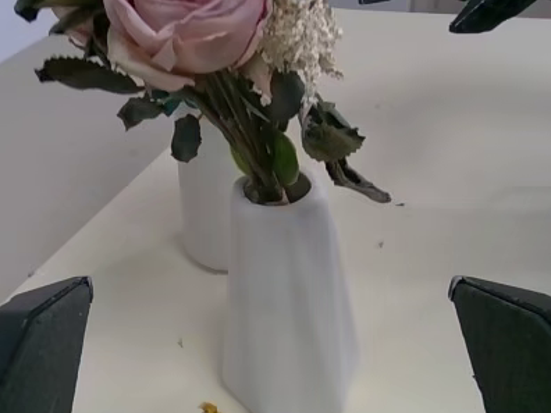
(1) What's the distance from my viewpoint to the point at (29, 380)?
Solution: Looks like 68 mm.
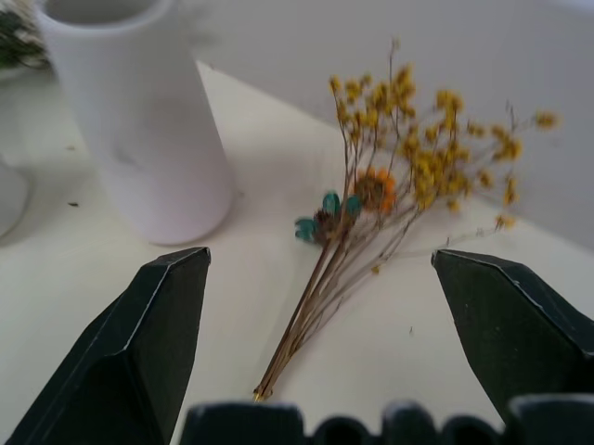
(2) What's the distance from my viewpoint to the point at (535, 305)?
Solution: Looks like 66 mm.
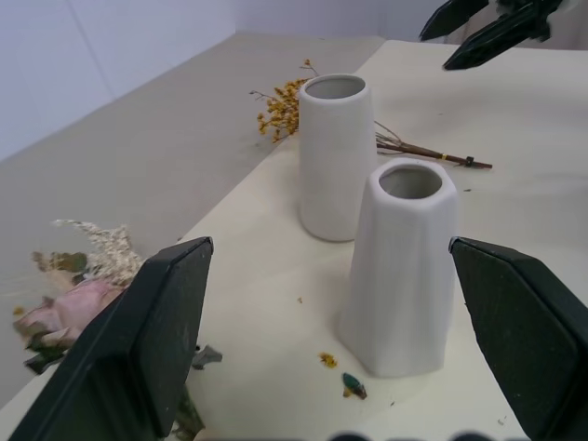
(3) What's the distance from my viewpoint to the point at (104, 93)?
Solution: Looks like 655 mm.
